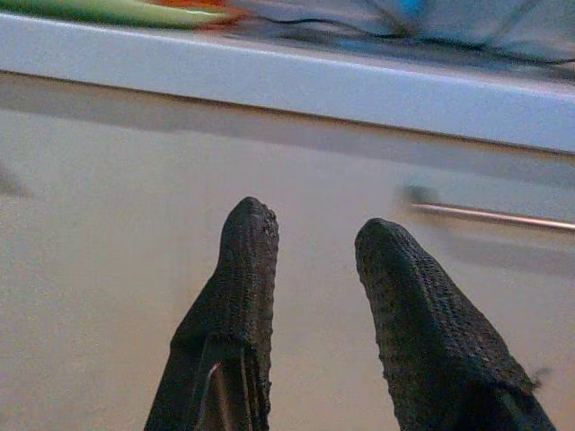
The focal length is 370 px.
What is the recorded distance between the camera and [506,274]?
30.0cm

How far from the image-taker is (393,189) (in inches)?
10.67

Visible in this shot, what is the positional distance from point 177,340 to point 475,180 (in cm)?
25.6

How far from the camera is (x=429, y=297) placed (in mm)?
66

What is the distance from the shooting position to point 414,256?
7.6cm

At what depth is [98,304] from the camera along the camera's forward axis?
0.38 m

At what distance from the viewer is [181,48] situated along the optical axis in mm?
229

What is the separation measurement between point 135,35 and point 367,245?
217mm

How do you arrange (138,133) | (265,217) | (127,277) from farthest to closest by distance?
(127,277), (138,133), (265,217)

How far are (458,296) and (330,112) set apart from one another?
7.74 inches

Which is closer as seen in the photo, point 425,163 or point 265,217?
point 265,217

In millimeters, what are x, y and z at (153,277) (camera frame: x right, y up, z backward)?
(-132, -60, -348)

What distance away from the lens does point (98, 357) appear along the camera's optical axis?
422mm

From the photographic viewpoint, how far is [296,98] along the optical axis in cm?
24.0

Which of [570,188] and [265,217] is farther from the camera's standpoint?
[570,188]

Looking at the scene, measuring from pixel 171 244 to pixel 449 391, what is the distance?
29.9cm

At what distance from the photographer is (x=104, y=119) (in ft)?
0.88

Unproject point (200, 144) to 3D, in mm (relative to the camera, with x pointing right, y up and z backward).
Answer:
(-67, 54, -270)

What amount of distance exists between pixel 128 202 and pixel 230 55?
0.15 meters

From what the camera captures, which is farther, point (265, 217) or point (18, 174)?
point (18, 174)

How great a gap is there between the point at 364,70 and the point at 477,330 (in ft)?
0.66

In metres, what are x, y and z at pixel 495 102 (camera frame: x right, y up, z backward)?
(0.132, 0.073, -0.230)

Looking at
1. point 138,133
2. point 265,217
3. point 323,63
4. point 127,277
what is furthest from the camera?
point 127,277
